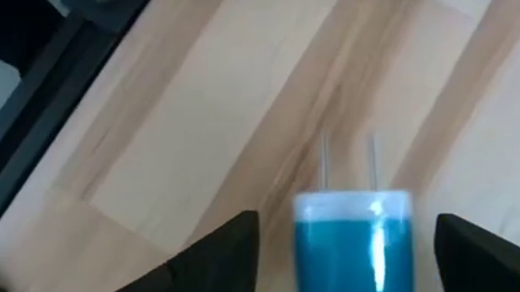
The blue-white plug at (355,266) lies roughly 1.6 cm from the fingertips.
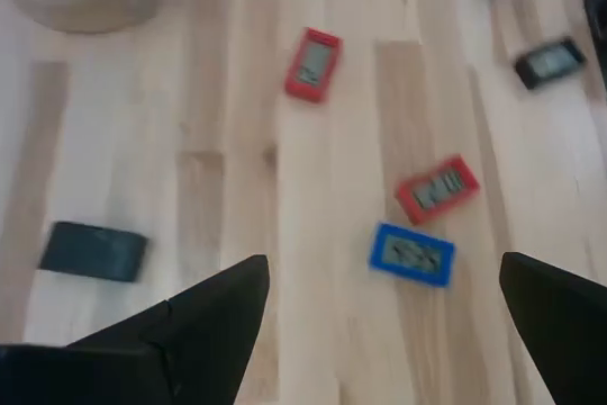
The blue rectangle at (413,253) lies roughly 18.1 cm from the fingertips.
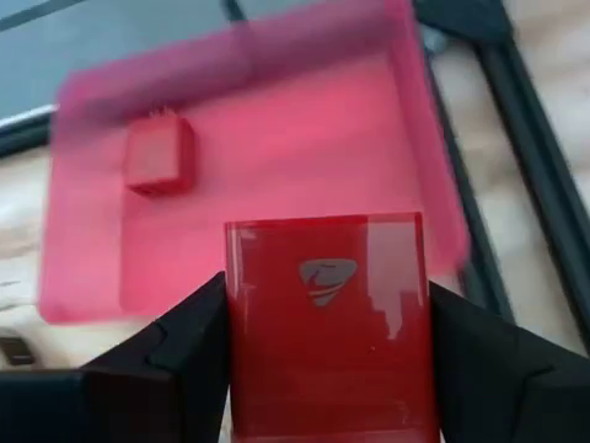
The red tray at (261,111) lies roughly 24.5 cm from the fingertips.
